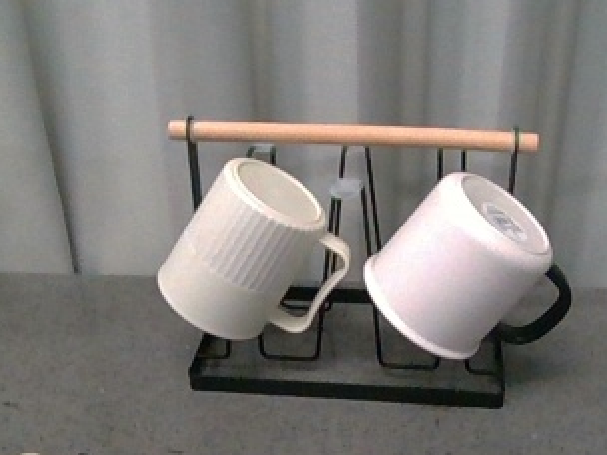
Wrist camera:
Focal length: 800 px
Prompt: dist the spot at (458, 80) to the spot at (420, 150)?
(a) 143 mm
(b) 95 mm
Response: b

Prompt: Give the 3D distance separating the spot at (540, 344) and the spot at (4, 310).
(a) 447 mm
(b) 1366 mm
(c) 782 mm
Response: a

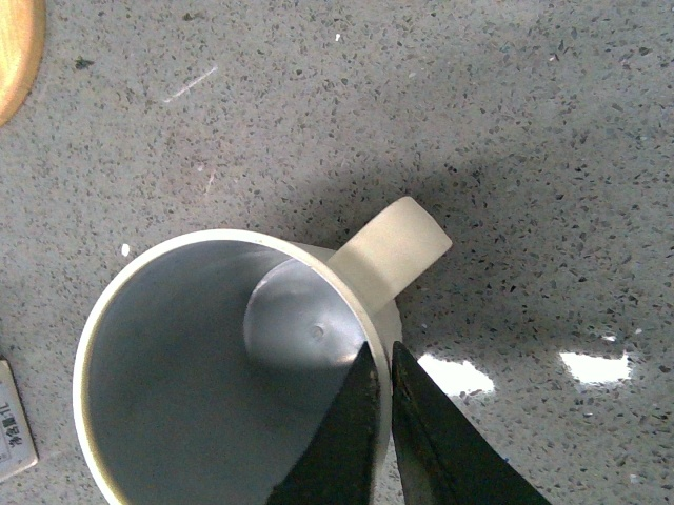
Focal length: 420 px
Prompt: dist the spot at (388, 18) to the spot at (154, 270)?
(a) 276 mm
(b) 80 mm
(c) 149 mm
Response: c

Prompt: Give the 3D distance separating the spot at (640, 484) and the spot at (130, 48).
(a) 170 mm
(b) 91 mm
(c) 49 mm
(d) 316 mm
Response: d

